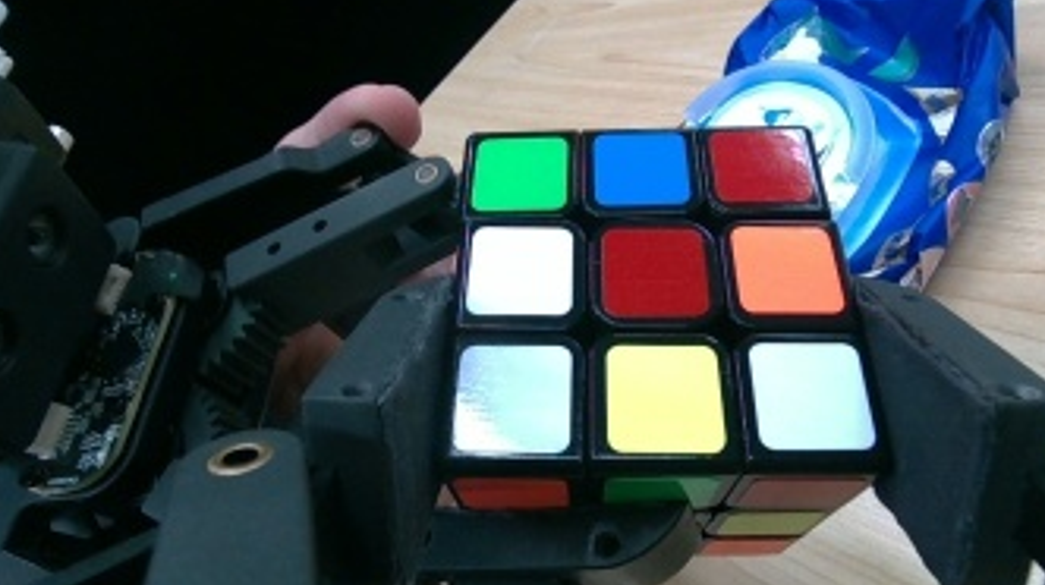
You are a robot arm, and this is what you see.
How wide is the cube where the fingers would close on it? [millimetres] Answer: 52 mm
